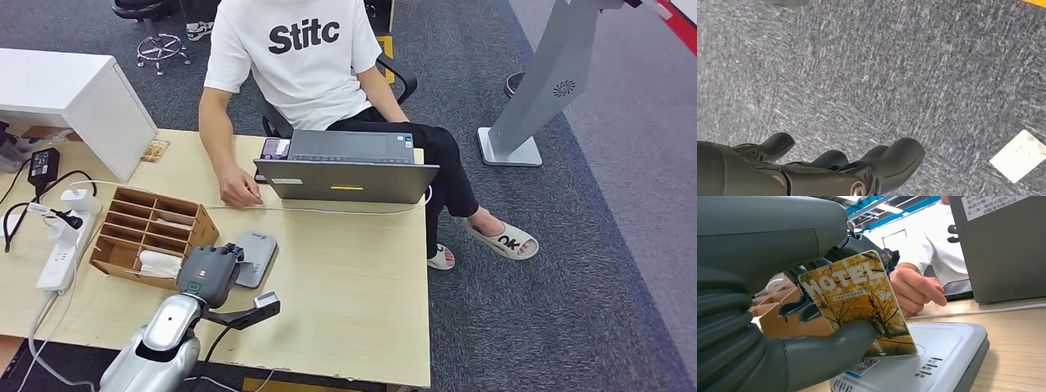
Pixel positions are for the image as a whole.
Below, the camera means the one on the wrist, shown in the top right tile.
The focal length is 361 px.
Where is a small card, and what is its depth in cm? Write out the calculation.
Position in the image: (1019, 155)
Opposite edges: (1002, 174), (1037, 140)
Size in pixels = √((1037 - 1002)² + (174 - 140)²) = 49 px
True size ≈ 7.9 cm
Depth = focal length · true size / size in pixels = 361 · 7.9 / 49 = 58.2 cm
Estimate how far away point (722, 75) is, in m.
1.014
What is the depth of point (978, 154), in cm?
60.4
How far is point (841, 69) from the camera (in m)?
0.746
